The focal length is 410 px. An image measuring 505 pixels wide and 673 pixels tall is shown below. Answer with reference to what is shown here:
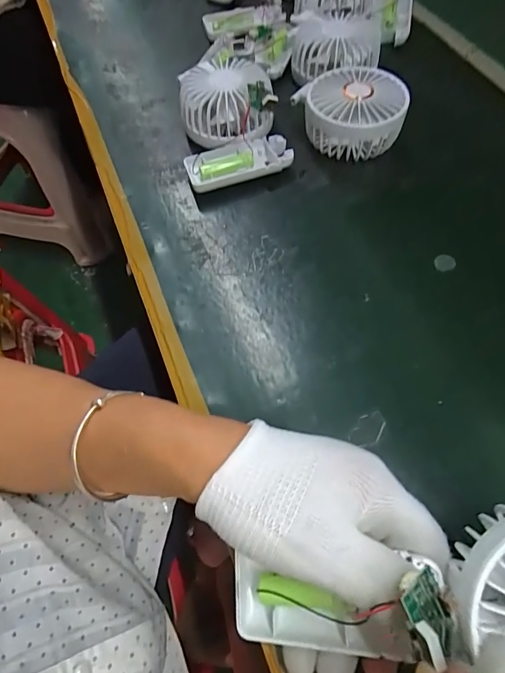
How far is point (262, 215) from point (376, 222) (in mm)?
95

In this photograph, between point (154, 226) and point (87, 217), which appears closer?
point (154, 226)

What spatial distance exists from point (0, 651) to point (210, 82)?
0.442m

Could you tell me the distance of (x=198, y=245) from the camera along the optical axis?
34.0 cm

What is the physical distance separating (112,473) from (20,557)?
0.314ft

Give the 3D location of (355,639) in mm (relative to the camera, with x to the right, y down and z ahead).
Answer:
(47, 139, 187)

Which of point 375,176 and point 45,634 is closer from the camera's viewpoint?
point 45,634

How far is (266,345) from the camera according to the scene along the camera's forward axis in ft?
0.966

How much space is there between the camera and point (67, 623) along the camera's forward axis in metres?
0.263

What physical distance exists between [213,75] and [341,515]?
380 millimetres

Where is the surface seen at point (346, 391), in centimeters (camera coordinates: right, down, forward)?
(6.3, 3.7, 27.4)

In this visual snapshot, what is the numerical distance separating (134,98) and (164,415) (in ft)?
1.245

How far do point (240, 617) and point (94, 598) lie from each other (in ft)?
0.406

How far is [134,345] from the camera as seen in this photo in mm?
429

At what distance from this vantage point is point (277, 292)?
0.313 meters

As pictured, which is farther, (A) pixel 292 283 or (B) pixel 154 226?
(B) pixel 154 226

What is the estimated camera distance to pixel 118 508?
1.119 feet

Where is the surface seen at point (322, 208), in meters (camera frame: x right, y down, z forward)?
(0.060, -0.111, 0.350)

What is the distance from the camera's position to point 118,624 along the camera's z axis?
277mm

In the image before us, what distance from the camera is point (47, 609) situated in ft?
0.843

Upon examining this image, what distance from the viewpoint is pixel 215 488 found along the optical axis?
17.9 cm

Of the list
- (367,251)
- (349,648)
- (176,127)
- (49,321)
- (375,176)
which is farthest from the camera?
(49,321)

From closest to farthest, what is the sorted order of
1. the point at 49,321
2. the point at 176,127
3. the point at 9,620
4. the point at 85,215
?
the point at 9,620 → the point at 176,127 → the point at 49,321 → the point at 85,215
